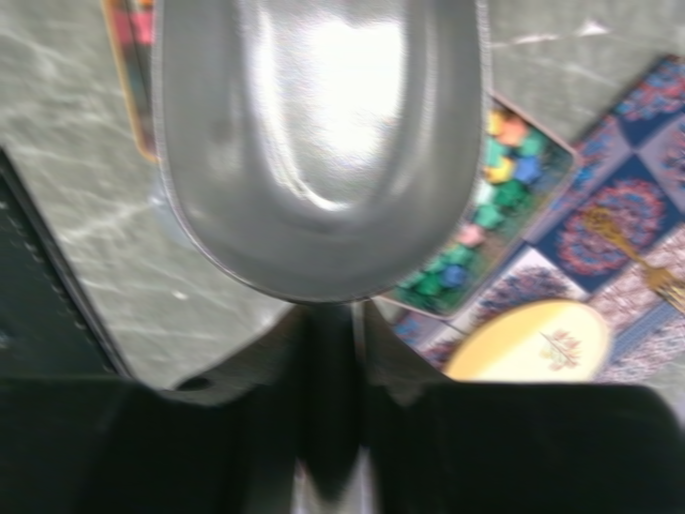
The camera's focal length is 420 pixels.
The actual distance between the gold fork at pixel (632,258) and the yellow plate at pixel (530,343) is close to 5.4 inches.
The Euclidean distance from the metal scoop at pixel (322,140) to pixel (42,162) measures 10.4 inches.
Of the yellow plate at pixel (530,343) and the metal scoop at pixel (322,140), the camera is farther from the yellow plate.
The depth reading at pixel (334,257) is 4.5 inches.
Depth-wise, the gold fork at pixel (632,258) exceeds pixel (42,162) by 5.9 inches.
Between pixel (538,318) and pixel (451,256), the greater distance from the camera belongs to pixel (538,318).
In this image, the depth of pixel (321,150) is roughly 4.9 inches.
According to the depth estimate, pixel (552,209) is 15.1 inches from the camera.
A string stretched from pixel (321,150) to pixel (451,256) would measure 10.6 inches.
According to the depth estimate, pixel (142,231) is 13.0 inches from the camera.
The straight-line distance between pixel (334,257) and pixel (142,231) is 10.5 inches.
